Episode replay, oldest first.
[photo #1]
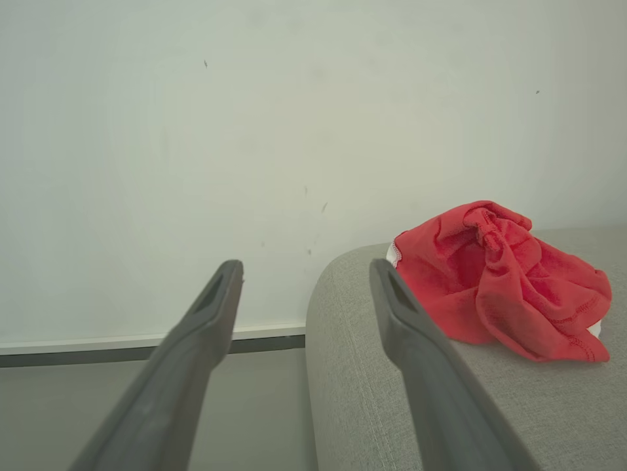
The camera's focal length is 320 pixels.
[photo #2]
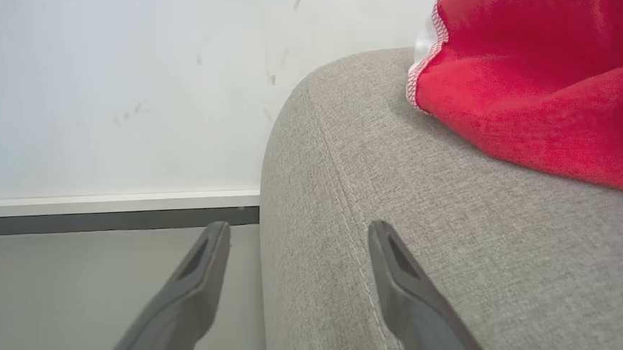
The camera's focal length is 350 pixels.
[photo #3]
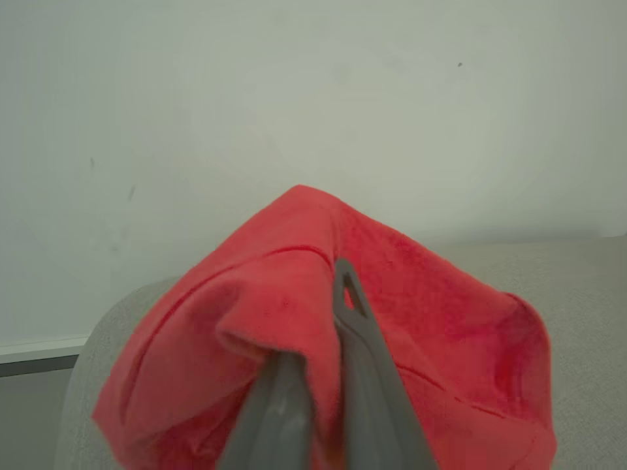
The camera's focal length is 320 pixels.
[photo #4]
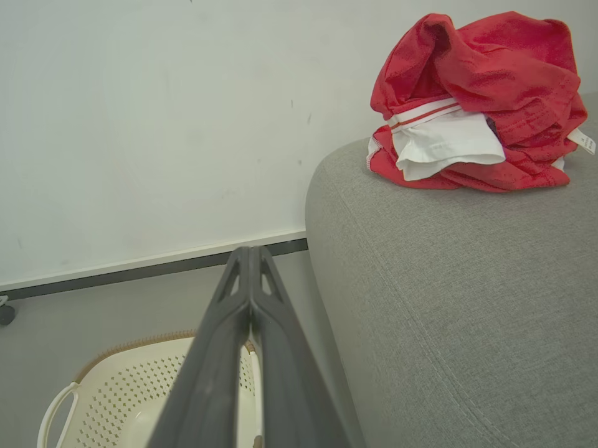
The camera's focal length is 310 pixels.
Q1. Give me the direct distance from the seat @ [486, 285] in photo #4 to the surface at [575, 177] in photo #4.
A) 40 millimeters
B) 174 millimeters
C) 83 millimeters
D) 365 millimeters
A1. B

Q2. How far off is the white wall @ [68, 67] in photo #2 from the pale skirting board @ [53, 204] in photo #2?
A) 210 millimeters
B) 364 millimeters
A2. A

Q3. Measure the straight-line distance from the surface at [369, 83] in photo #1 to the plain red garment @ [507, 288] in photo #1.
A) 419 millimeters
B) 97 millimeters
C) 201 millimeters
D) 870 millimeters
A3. A

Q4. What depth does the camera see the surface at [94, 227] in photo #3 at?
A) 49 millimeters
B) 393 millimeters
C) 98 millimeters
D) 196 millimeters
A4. B

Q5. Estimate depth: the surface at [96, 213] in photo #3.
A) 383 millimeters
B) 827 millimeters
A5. A

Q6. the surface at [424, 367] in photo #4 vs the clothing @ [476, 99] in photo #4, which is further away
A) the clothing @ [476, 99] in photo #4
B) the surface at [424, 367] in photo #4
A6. A

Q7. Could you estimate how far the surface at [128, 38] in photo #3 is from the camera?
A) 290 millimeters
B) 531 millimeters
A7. A

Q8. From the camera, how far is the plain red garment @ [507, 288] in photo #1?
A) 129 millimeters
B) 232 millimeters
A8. B

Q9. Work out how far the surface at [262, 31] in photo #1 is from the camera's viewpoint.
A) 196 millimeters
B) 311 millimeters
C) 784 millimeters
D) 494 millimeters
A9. D

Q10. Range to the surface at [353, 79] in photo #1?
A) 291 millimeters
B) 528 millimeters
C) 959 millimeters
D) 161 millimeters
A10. B

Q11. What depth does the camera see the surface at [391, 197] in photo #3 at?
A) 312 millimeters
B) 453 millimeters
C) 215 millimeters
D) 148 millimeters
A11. B

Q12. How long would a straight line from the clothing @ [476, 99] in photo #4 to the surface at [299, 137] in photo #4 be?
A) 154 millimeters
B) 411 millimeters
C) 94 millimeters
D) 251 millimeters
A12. B

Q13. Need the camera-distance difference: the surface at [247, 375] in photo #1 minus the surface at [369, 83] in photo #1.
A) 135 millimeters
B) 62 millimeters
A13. A

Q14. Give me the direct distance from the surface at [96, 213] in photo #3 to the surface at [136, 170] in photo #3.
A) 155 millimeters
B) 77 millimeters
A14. B

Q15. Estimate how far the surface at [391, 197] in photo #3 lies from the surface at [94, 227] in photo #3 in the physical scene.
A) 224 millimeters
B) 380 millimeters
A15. B

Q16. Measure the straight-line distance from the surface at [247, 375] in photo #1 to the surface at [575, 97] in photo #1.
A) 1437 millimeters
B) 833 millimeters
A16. B

